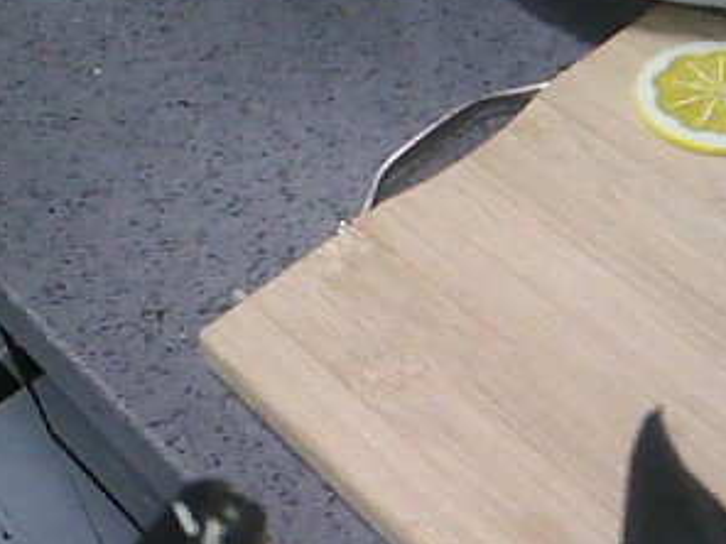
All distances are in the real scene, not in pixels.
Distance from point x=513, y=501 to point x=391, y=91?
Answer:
approximately 19 cm
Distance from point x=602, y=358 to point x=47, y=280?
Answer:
approximately 19 cm
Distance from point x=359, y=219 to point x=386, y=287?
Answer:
approximately 3 cm
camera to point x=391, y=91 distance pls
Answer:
approximately 46 cm
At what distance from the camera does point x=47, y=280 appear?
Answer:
approximately 41 cm
